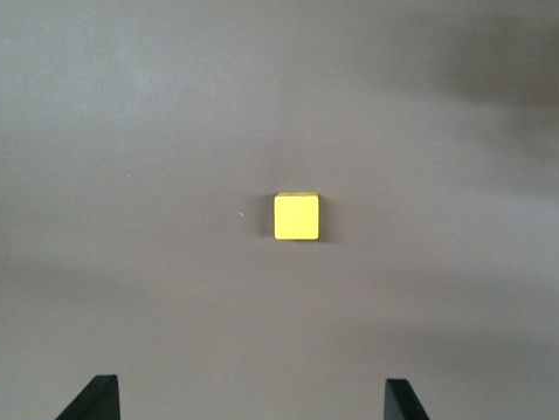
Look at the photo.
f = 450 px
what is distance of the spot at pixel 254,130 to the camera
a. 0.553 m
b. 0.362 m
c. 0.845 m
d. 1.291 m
a
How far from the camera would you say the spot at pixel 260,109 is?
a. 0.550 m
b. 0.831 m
a
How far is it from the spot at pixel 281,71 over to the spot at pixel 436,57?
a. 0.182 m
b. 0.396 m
a
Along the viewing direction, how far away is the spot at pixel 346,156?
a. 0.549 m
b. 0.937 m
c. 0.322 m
a
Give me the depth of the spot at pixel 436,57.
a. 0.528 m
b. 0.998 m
a
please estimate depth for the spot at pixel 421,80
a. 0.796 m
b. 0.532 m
b
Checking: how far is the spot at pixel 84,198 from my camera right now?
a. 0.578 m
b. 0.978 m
a
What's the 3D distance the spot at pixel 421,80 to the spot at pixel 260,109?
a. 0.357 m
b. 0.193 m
b
